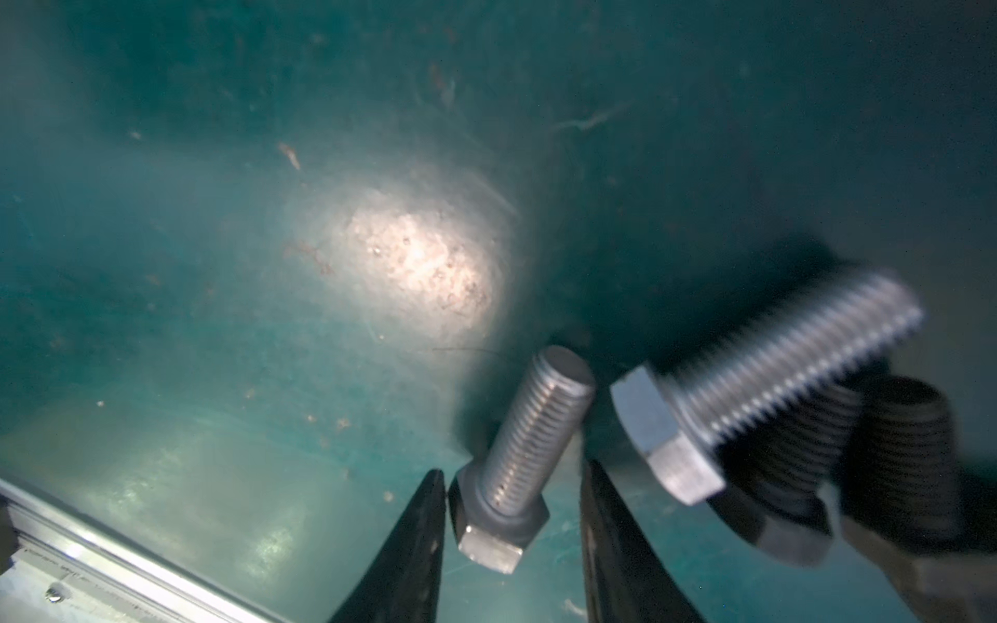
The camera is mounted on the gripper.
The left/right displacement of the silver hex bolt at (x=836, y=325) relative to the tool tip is 2.2 in right.
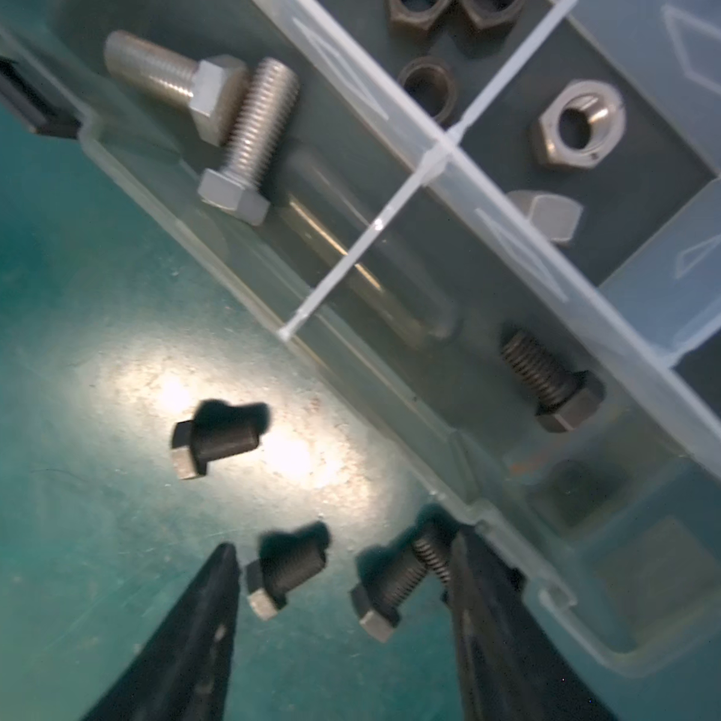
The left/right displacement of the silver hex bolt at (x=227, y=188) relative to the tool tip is 1.3 in left.
